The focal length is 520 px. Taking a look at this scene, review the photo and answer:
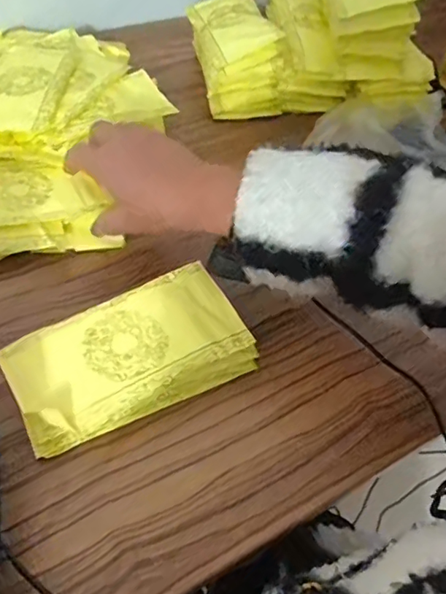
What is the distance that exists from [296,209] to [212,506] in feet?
0.696

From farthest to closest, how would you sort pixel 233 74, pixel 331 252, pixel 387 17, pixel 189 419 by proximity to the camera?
pixel 233 74
pixel 387 17
pixel 189 419
pixel 331 252

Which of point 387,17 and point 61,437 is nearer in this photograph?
point 61,437

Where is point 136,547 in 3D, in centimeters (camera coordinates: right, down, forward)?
(-5.6, 16.2, 33.4)

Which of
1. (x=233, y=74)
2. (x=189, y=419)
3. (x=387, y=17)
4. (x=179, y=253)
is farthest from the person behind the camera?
(x=233, y=74)

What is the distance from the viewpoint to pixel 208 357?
0.389 m

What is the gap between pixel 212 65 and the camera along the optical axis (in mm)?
601

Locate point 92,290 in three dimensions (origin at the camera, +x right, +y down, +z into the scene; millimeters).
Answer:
(-115, -5, 455)

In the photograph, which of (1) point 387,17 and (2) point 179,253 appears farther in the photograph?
(1) point 387,17

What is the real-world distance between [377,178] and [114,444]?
263mm

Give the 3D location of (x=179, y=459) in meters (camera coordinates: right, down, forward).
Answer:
(-0.032, 0.118, 0.378)

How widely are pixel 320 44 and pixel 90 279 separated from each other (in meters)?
0.402

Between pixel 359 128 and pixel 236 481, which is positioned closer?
pixel 236 481

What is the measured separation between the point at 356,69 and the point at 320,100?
6.7 centimetres

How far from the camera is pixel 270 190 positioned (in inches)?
14.28

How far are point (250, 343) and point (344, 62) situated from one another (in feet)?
1.219

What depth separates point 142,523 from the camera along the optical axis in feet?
1.130

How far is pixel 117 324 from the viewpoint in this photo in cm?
39.0

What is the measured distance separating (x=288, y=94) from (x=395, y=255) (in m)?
0.380

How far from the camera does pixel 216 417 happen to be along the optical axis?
15.97 inches

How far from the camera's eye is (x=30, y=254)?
0.467 metres

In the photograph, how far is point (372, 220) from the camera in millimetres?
339

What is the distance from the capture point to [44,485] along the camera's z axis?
1.151 ft
